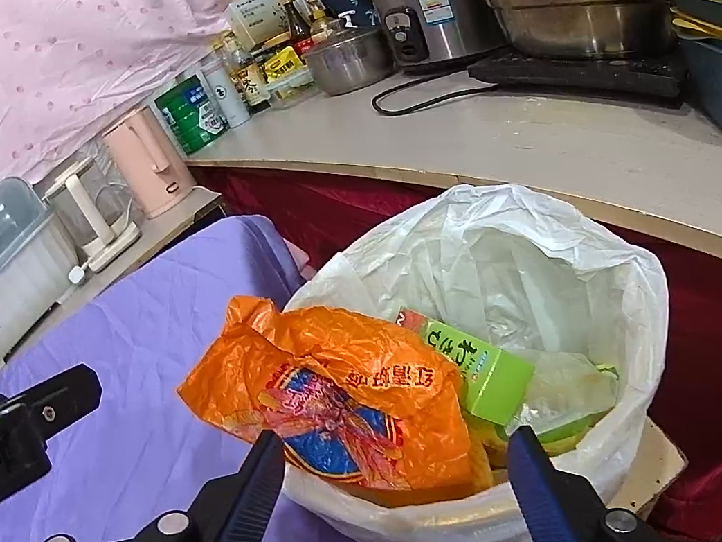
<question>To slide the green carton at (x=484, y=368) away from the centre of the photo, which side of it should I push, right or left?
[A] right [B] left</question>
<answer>B</answer>
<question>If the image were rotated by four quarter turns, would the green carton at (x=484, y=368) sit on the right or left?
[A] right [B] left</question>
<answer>A</answer>
